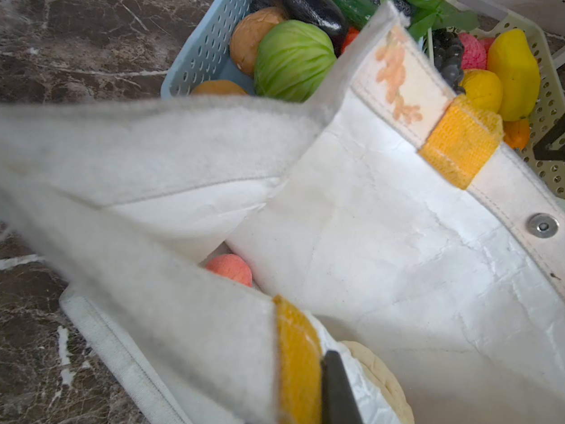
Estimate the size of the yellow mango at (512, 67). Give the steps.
Physical span ≈ 11.2 cm
Endpoints: (504, 33), (525, 116)
Span in the image = sqrt((525 - 504)^2 + (116 - 33)^2) = 86 px
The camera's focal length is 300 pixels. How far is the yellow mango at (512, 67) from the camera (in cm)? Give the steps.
Depth = focal length * physical span / span in the image = 300 * 11.2 / 86 = 39.1 cm
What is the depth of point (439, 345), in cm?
23.2
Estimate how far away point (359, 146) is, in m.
0.158
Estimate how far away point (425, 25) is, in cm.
34.1
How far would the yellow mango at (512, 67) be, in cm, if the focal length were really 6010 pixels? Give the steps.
Depth = focal length * physical span / span in the image = 6010 * 11.2 / 86 = 782.7 cm
